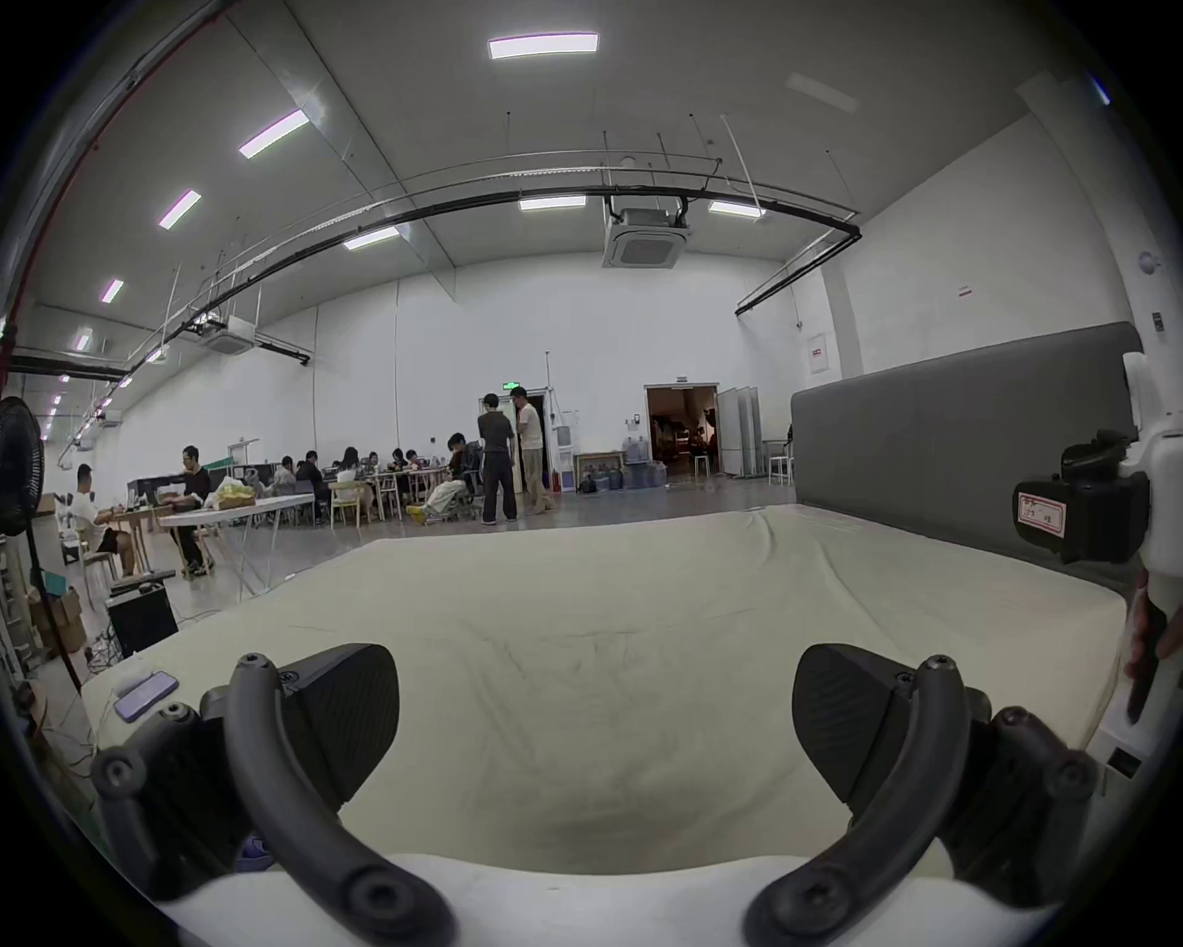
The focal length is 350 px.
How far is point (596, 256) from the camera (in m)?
6.953
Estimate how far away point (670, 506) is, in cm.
469.6
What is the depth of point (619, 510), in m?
4.782
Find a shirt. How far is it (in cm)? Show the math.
Position in the image: (527, 419)
Edge pixels: (526, 404), (532, 449)
Size in pixels = √((532 − 526)² + (449 − 404)²) = 45 px
Physical size ≈ 63.2 cm
Depth = focal length × physical size / size in pixels = 350 × 63.2 / 45 = 491.6 cm
